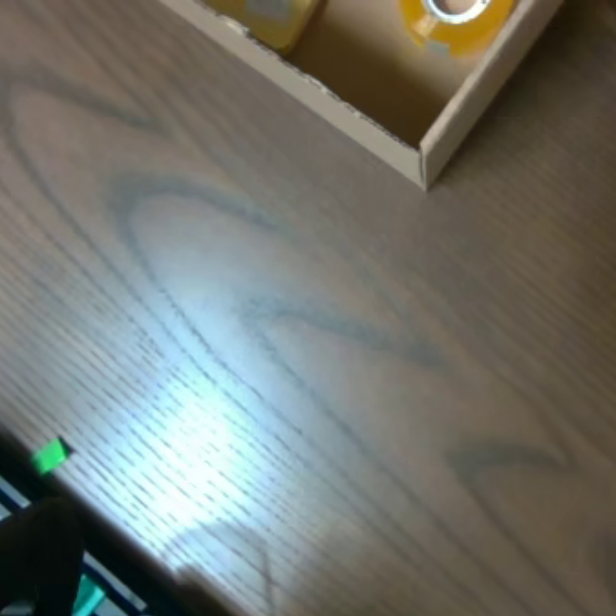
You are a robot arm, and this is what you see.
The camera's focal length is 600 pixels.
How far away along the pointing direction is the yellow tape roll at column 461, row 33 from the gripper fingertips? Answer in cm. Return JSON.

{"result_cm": 23.8}

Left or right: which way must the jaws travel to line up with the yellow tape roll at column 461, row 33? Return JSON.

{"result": "right"}

